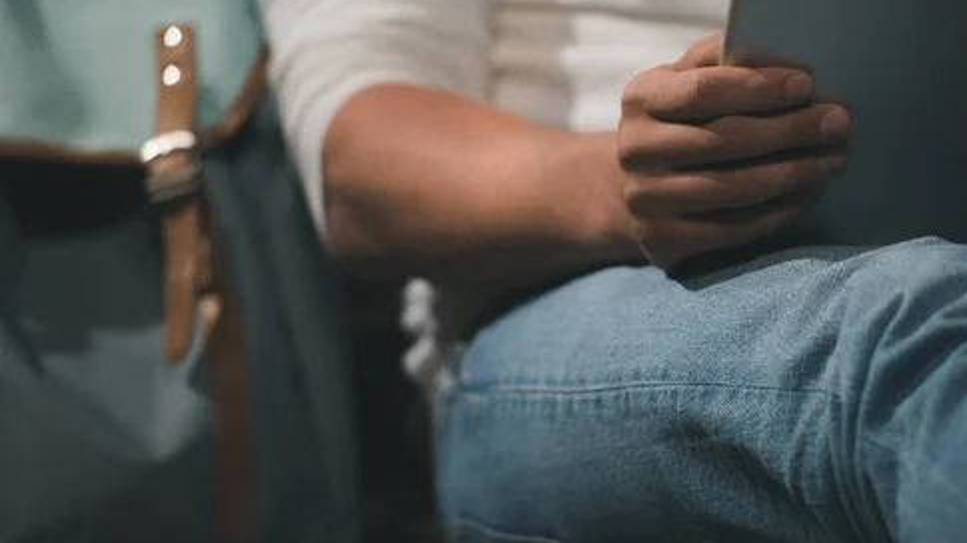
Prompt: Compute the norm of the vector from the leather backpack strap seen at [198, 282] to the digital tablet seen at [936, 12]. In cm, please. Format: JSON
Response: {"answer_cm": 50.3}

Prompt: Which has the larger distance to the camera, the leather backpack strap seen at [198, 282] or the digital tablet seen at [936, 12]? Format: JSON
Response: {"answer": "leather backpack strap"}

